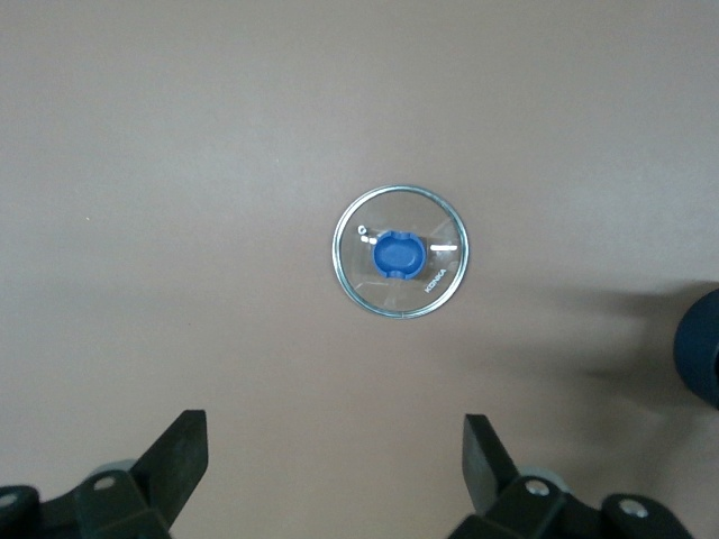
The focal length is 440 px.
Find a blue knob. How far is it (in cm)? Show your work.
Pixel: (398, 253)
Endpoints: (373, 253), (425, 257)
Apparent size = √((425 − 373)² + (257 − 253)²) = 52 px
Physical size ≈ 6.2 cm
Depth = focal length × physical size / apparent size = 440 × 6.2 / 52 = 52.5 cm
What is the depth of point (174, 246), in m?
0.597
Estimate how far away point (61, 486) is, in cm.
66.2
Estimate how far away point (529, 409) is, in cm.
56.8
